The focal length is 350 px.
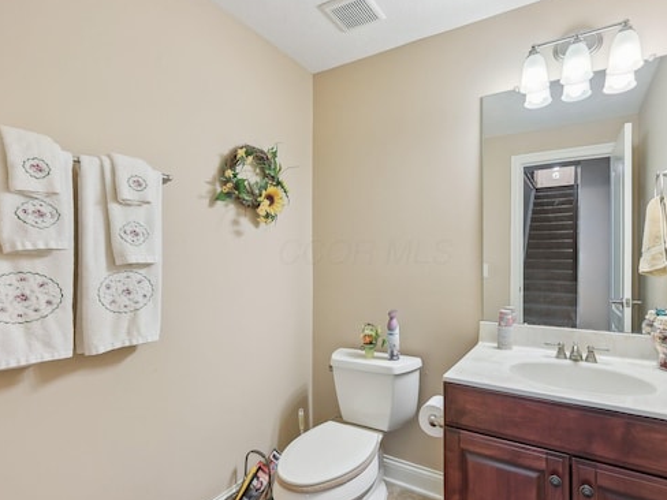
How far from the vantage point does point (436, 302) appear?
5.89 feet

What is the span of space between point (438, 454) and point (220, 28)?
7.76 feet

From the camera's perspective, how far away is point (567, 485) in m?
1.00

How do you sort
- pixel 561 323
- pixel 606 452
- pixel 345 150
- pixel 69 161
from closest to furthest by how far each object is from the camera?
pixel 606 452
pixel 69 161
pixel 561 323
pixel 345 150

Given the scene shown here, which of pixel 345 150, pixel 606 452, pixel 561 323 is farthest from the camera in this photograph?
pixel 345 150

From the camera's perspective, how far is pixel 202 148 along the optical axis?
163 centimetres

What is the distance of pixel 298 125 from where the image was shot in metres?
2.15

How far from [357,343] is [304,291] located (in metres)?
0.45

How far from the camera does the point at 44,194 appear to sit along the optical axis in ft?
3.60

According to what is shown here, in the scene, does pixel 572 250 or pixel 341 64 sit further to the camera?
pixel 341 64

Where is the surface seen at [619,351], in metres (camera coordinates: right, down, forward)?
(1.17, 0.41, 1.33)

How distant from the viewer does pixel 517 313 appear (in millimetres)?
1574

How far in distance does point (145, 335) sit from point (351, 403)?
3.35 feet

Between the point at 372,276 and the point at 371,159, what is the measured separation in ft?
2.21

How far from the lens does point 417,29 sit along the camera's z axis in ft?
5.82

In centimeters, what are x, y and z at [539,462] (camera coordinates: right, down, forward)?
(65, 66, 104)

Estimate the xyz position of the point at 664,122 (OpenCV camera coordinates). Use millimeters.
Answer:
(1322, -509, 1285)

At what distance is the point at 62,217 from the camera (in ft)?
3.71

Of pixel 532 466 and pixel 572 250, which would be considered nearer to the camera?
pixel 532 466

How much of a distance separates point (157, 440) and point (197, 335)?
0.42 metres

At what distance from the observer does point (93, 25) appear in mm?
1297

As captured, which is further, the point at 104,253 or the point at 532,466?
the point at 104,253

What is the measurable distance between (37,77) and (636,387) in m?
2.23
